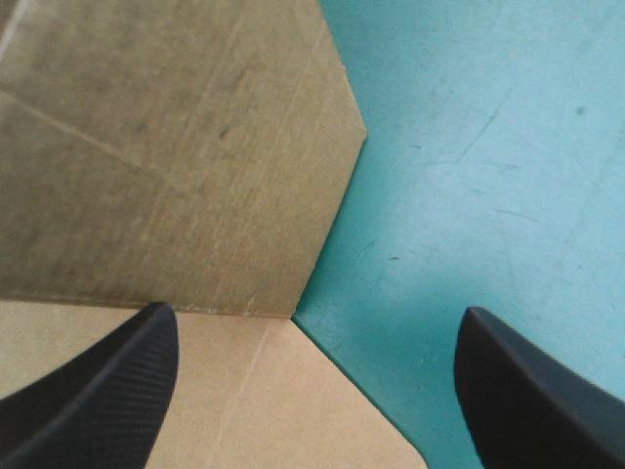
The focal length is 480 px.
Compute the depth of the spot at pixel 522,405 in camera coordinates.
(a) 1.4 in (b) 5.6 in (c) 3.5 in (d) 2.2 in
c

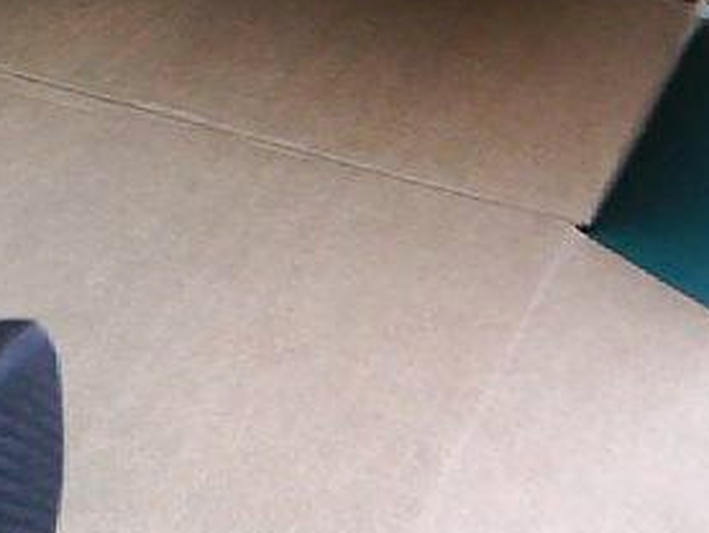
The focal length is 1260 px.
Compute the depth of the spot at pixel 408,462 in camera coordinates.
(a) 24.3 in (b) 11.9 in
b

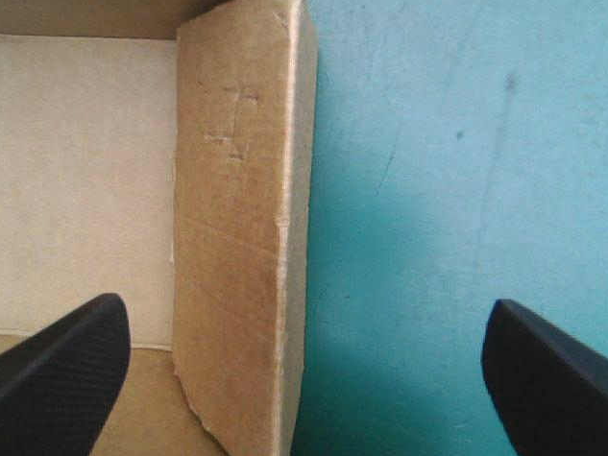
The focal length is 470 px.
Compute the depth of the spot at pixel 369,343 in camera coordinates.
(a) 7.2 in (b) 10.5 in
b

